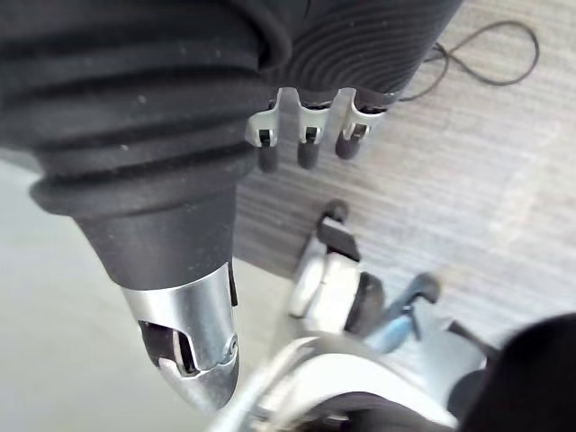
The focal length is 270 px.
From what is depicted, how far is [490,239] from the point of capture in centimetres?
57.7

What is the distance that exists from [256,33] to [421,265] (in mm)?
646

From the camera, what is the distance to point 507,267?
0.575 m

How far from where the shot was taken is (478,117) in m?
0.565

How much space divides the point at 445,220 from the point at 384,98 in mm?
569

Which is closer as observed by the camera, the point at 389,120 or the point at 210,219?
the point at 210,219

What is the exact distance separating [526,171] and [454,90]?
221mm

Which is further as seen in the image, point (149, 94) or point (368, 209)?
point (368, 209)

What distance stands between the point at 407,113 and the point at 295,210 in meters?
0.319

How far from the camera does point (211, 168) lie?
55mm

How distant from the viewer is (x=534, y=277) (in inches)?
22.30

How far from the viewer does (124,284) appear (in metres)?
0.066

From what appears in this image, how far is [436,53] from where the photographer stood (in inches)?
22.61

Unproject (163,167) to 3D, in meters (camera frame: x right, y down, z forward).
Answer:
(-0.022, -0.011, 0.051)

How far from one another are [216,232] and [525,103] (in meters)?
0.743

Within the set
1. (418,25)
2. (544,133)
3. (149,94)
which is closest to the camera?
(149,94)

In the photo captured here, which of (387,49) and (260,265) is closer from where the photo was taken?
(387,49)

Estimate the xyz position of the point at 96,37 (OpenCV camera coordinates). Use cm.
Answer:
(-2.5, -2.6, 3.8)

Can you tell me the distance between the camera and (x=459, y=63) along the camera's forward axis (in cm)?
56.8

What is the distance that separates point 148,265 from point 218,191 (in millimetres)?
23

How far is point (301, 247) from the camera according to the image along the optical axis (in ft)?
2.119

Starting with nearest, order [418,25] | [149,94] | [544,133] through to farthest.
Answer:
1. [149,94]
2. [418,25]
3. [544,133]

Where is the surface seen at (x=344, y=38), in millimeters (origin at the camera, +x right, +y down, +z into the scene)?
(17, -51, 74)
